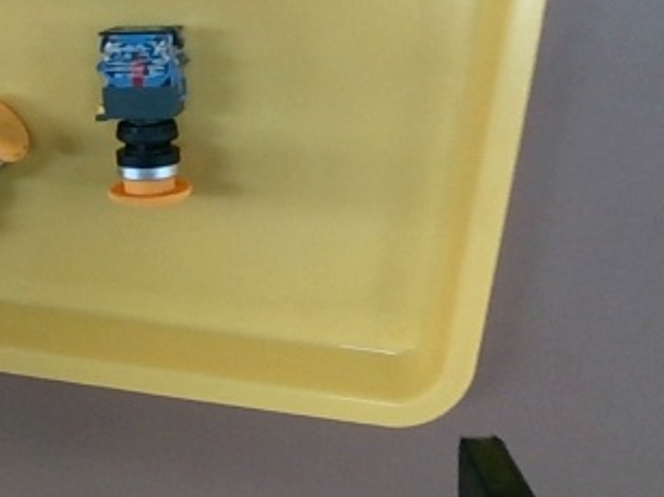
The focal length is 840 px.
Could you estimate how far the spot at (628, 450) is from the camera?
A: 20.9 cm
B: 9.7 cm
C: 45.0 cm
D: 4.5 cm
C
What's the distance to the spot at (654, 459) from the camera position?
A: 45.2 cm
B: 29.4 cm
A
Please tell me the depth of the spot at (189, 277) as seen from the camera.
A: 23.9 cm
B: 75.3 cm
C: 42.4 cm
C
